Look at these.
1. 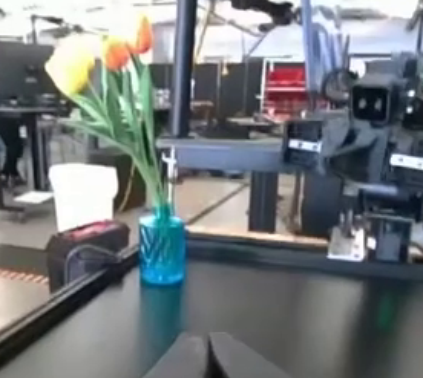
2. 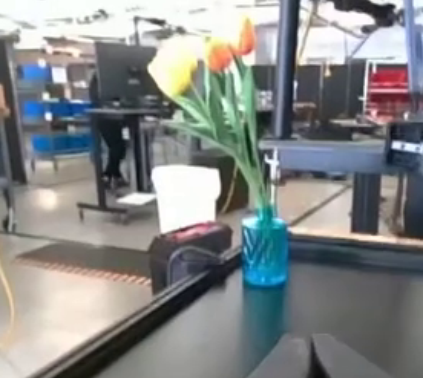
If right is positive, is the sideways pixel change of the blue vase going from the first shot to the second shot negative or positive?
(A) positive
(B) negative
A
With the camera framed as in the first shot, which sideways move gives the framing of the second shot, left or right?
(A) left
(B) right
A
